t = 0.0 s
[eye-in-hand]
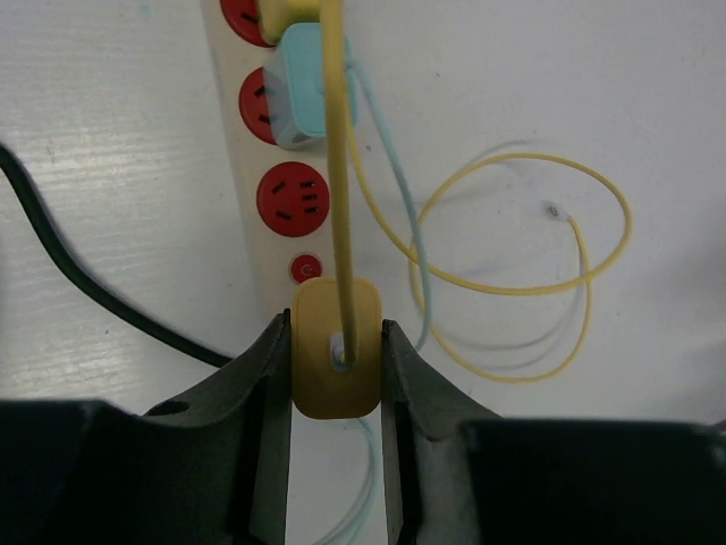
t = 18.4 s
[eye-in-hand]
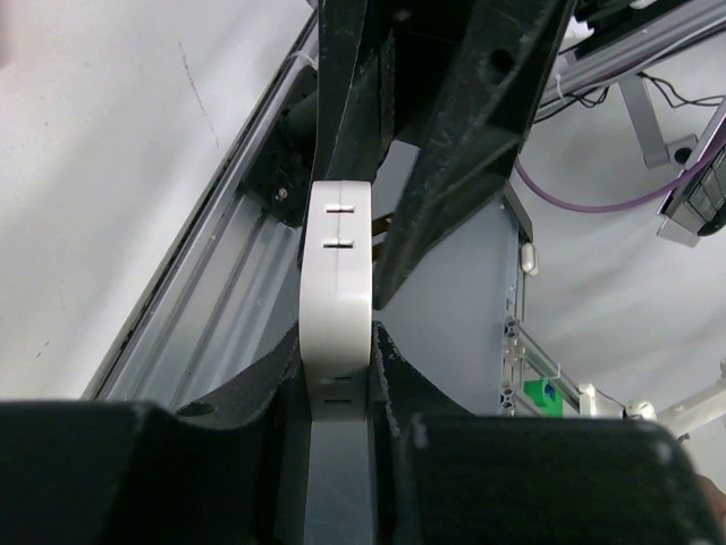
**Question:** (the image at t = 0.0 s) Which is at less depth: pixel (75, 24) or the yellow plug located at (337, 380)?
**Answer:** The yellow plug located at (337, 380)

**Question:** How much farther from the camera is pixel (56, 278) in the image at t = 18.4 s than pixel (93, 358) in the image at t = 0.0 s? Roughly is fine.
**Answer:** 59 millimeters

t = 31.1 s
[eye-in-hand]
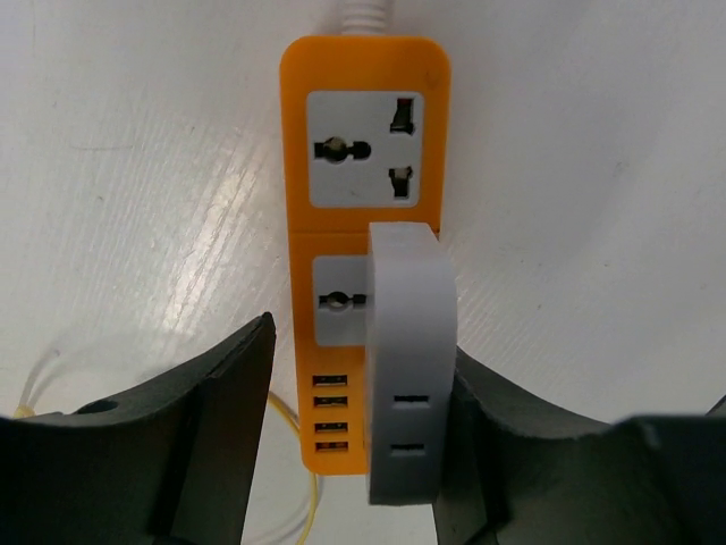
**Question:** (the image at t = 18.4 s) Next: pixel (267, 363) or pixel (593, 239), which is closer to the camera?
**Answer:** Pixel (267, 363)

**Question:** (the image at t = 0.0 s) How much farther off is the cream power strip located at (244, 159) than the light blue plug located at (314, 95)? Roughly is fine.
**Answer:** About 37 millimeters

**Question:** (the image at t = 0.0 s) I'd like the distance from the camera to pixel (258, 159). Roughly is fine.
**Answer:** About 210 millimeters

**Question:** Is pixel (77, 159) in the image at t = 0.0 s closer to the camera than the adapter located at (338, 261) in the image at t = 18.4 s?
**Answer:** Nope

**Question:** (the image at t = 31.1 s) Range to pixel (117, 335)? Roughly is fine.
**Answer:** About 182 millimeters

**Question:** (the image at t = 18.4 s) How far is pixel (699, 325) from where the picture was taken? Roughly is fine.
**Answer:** About 1158 millimeters

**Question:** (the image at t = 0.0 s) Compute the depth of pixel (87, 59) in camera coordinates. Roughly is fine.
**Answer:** About 204 millimeters

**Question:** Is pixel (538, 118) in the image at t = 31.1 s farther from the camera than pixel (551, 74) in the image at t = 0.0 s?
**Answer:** Nope

